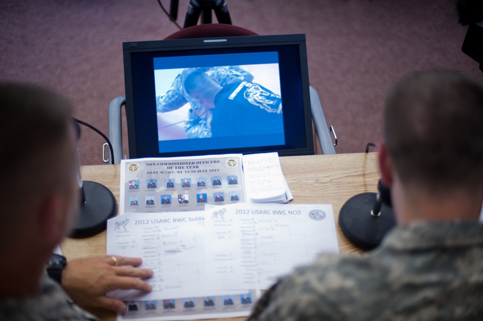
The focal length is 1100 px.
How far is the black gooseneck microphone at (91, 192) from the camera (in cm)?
243.4
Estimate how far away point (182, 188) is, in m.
2.493
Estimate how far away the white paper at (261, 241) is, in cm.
239.0
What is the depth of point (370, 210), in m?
2.417
